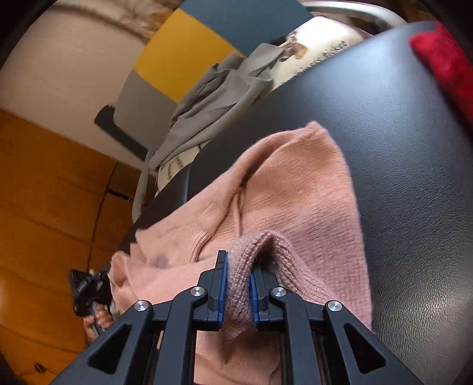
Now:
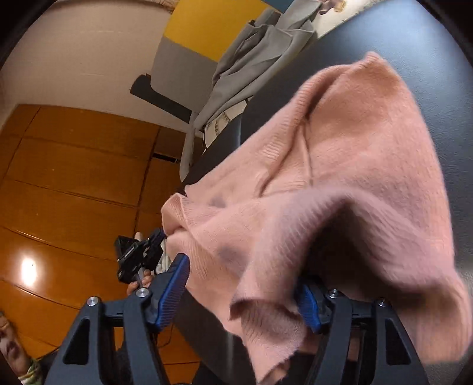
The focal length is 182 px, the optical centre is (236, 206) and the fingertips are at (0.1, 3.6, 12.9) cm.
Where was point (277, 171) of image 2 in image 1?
[213, 234]
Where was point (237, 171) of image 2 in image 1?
[180, 229]
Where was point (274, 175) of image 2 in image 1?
[210, 238]
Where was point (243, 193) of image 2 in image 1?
[183, 251]
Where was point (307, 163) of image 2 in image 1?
[238, 231]
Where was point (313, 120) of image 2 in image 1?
[249, 188]
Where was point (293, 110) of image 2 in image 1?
[230, 180]
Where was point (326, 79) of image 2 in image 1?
[263, 151]
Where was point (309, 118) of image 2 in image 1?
[244, 186]
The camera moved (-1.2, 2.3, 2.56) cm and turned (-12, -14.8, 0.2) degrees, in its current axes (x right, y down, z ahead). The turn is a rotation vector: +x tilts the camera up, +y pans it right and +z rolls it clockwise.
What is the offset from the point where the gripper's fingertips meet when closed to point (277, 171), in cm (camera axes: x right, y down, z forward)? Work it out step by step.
Same point in image 1: (213, 234)
Lens distortion: too large to triangulate
Depth by eye ≈ 17.0 cm
Right of the camera = (x - centre x) · depth / focal length = (277 - 236) · 17.0 / 182 = 3.8 cm
Down from the camera = (y - centre y) · depth / focal length = (171 - 206) · 17.0 / 182 = -3.3 cm
Offset = (right, down, depth) - fingertips = (3.8, -3.3, 17.0) - (0.1, 3.6, 12.9) = (3.7, -6.9, 4.1) cm
Between the fingers? no
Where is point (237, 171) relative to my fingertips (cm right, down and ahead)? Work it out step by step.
Same point in image 1: (180, 229)
Lens distortion: too large to triangulate
Depth by eye ≈ 22.3 cm
Right of the camera = (x - centre x) · depth / focal length = (237 - 236) · 22.3 / 182 = 0.1 cm
Down from the camera = (y - centre y) · depth / focal length = (171 - 206) · 22.3 / 182 = -4.3 cm
Offset = (right, down, depth) - fingertips = (0.1, -4.3, 22.3) - (0.1, 3.6, 12.9) = (0.0, -7.9, 9.4) cm
Between the fingers? no
